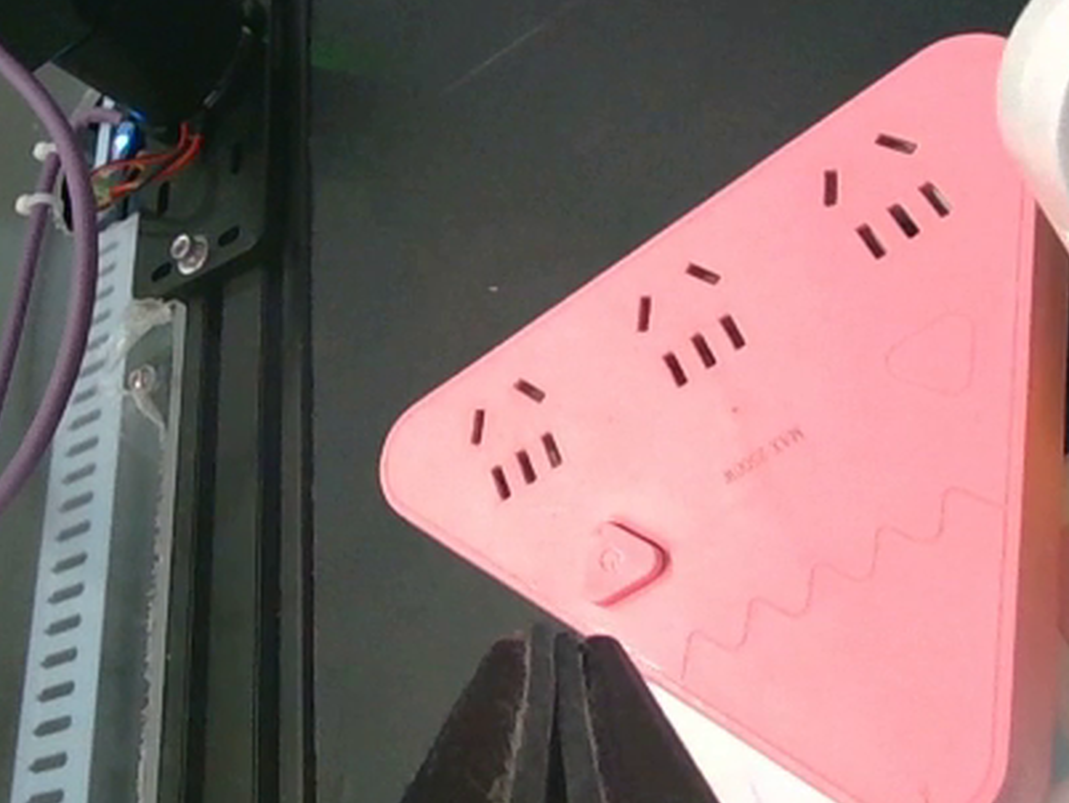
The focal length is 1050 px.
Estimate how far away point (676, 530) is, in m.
0.18
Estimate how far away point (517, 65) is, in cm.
33.9
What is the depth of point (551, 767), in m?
0.07
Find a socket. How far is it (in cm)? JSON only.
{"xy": [761, 458], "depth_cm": 17.7}
